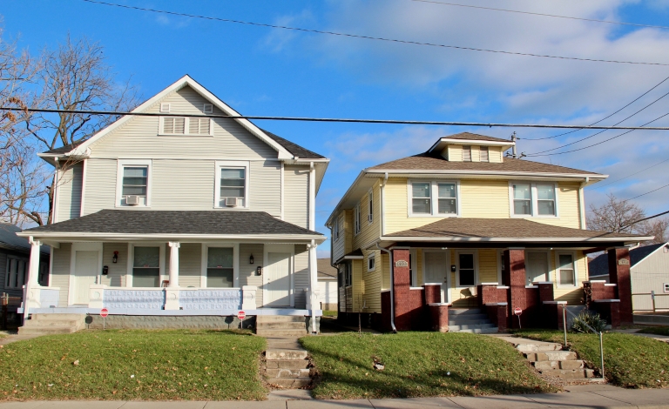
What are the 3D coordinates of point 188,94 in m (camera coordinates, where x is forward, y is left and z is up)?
(20.95, 5.41, 4.08)

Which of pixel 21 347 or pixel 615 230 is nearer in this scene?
pixel 21 347

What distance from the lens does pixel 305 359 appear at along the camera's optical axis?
12.2 m

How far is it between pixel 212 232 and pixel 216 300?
84.6 inches

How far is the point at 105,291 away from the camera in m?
17.8

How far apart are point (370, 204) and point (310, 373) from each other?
11.8 metres

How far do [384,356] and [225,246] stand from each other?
9196mm

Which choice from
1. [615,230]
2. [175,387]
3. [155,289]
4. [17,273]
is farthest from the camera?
[615,230]

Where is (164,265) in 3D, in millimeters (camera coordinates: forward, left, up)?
(19609, 5904, -2129)

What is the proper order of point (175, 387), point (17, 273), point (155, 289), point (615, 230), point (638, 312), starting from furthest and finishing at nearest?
point (615, 230) → point (638, 312) → point (17, 273) → point (155, 289) → point (175, 387)

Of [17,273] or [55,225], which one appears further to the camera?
[17,273]

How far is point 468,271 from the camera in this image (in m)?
21.0

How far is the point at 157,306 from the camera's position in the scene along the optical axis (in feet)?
58.1

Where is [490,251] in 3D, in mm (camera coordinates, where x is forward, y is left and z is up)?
(21078, -5827, -1737)

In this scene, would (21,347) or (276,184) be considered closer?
(21,347)

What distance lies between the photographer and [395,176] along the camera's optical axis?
2061 cm

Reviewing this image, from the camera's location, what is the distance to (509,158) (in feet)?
79.9

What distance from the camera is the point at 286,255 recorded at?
66.1ft

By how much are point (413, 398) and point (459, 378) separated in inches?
56.6

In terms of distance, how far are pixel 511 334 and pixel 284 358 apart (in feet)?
25.7

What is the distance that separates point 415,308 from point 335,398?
331 inches

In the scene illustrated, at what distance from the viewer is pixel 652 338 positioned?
15.3 metres

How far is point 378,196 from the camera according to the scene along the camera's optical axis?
21.1m
